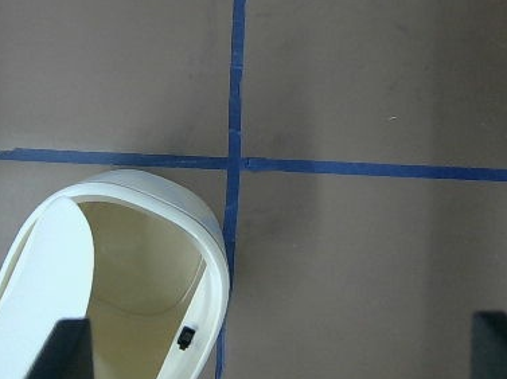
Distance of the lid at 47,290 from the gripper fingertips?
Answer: 23.4 cm.
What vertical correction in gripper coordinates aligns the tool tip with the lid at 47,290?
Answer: 6.7 cm down.
